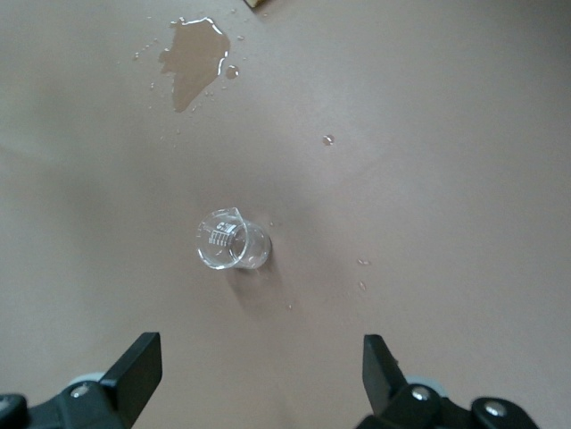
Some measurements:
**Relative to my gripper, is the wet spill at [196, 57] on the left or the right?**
Left, I think.

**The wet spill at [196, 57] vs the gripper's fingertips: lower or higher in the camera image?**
The wet spill at [196, 57] is higher in the camera image.

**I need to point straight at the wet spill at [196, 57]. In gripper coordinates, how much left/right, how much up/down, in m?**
It's 0.097 metres left and 0.221 metres up.

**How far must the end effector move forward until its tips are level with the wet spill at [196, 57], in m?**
The wet spill at [196, 57] is 0.282 metres ahead.

